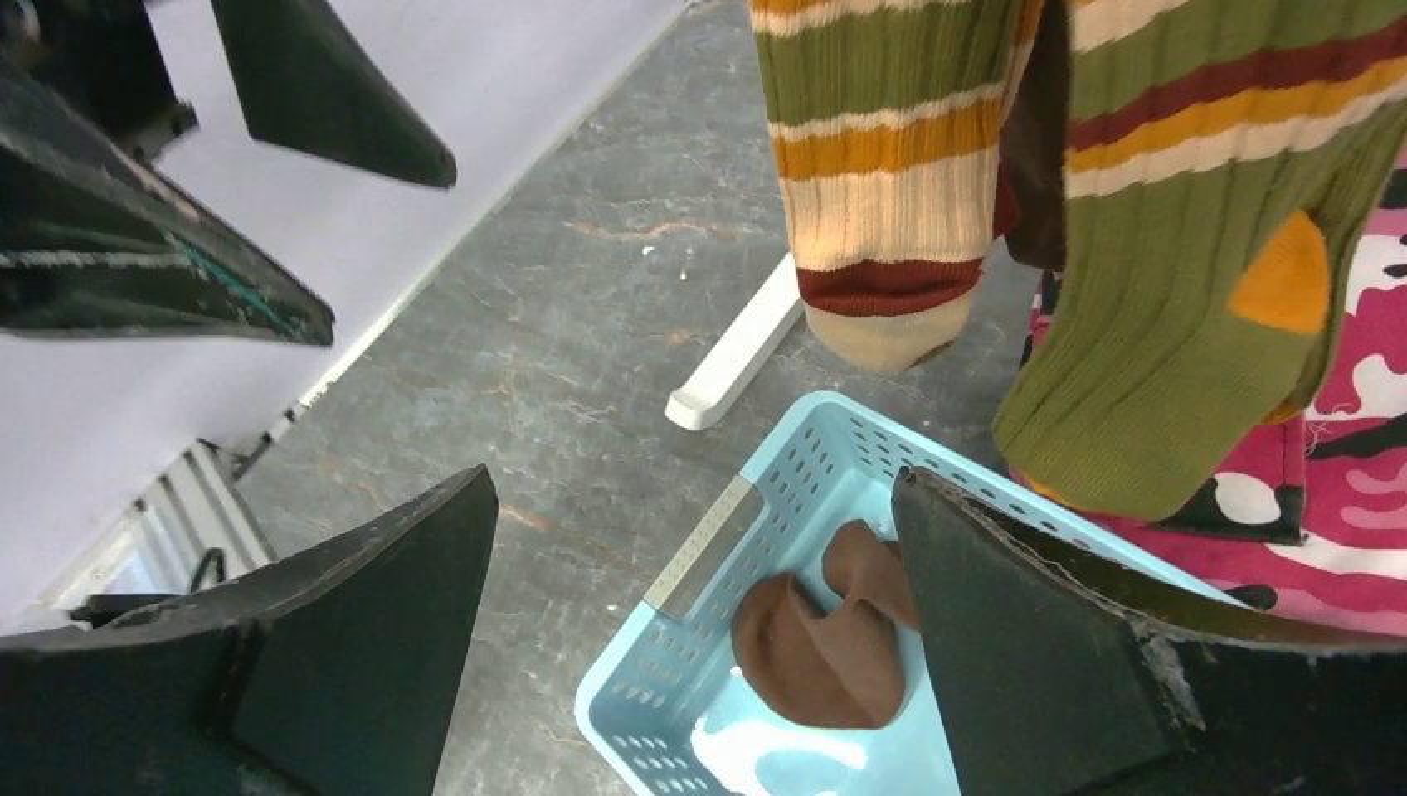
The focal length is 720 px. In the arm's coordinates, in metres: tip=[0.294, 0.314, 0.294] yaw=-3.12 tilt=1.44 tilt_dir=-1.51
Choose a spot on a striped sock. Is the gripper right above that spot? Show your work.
Striped sock: at (876, 150)
Spot straight below the gripper: (862, 683)
Error right in the image ≈ 0.049 m
Error up in the image ≈ 0.114 m
Image right, in the arm's axes = (cos(yaw), sin(yaw)) = (cos(-3.12), sin(-3.12)) = (-1.000, -0.022)
Image up, in the arm's axes = (-sin(yaw), cos(yaw)) = (0.022, -1.000)
Move = error right * image right + error up * image up = 0.049 * (-1.000, -0.022) + 0.114 * (0.022, -1.000) = (-0.046, -0.115) m
New position = tip + move = (0.294, 0.314) + (-0.046, -0.115) = (0.248, 0.199) m
Length of the move = sqrt((-0.046)^2 + (-0.115)^2) = 0.124 m
Lined up (within 0.02 m)? 0.124 >= 0.02, so no
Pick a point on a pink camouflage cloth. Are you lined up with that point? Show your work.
Pink camouflage cloth: at (1328, 490)
Spot straight below the gripper: (862, 683)
Error right in the image ≈ 0.222 m
Error up in the image ≈ 0.070 m
Image right, in the arm's axes = (cos(yaw), sin(yaw)) = (cos(-3.12), sin(-3.12)) = (-1.000, -0.022)
Image up, in the arm's axes = (-sin(yaw), cos(yaw)) = (0.022, -1.000)
Move = error right * image right + error up * image up = 0.222 * (-1.000, -0.022) + 0.070 * (0.022, -1.000) = (-0.220, -0.075) m
New position = tip + move = (0.294, 0.314) + (-0.220, -0.075) = (0.074, 0.239) m
Length of the move = sqrt((-0.220)^2 + (-0.075)^2) = 0.232 m
Lined up (within 0.02 m)? 0.232 >= 0.02, so no
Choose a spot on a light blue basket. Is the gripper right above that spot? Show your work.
Light blue basket: at (656, 689)
Spot straight below the gripper: (862, 683)
Error right in the image ≈ -0.108 m
Error up in the image ≈ 0.003 m
Image right, in the arm's axes = (cos(yaw), sin(yaw)) = (cos(-3.12), sin(-3.12)) = (-1.000, -0.022)
Image up, in the arm's axes = (-sin(yaw), cos(yaw)) = (0.022, -1.000)
Move = error right * image right + error up * image up = -0.108 * (-1.000, -0.022) + 0.003 * (0.022, -1.000) = (0.108, -0.001) m
New position = tip + move = (0.294, 0.314) + (0.108, -0.001) = (0.402, 0.313) m
Length of the move = sqrt(0.108^2 + (-0.001)^2) = 0.108 m
Lined up (within 0.02 m)? 0.108 >= 0.02, so no
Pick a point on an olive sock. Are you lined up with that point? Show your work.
Olive sock: at (1162, 332)
Spot straight below the gripper: (862, 683)
Error right in the image ≈ 0.122 m
Error up in the image ≈ 0.067 m
Image right, in the arm's axes = (cos(yaw), sin(yaw)) = (cos(-3.12), sin(-3.12)) = (-1.000, -0.022)
Image up, in the arm's axes = (-sin(yaw), cos(yaw)) = (0.022, -1.000)
Move = error right * image right + error up * image up = 0.122 * (-1.000, -0.022) + 0.067 * (0.022, -1.000) = (-0.121, -0.070) m
New position = tip + move = (0.294, 0.314) + (-0.121, -0.070) = (0.173, 0.244) m
Length of the move = sqrt((-0.121)^2 + (-0.070)^2) = 0.140 m
Lined up (within 0.02 m)? 0.140 >= 0.02, so no
